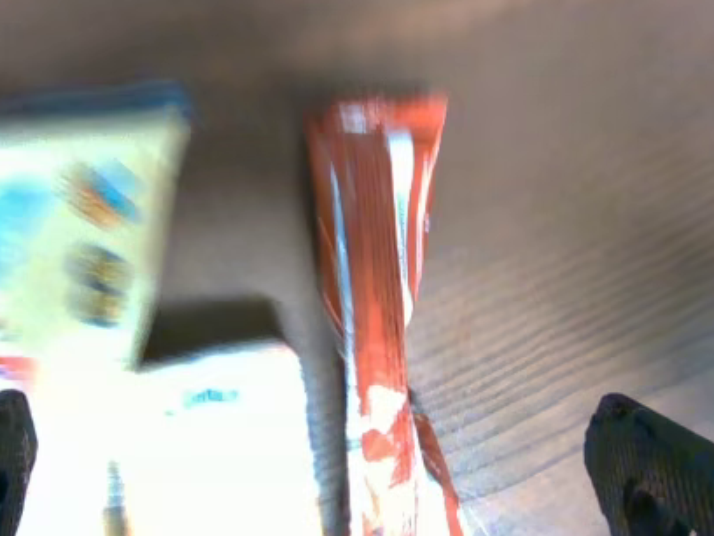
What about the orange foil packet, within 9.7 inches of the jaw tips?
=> Yep
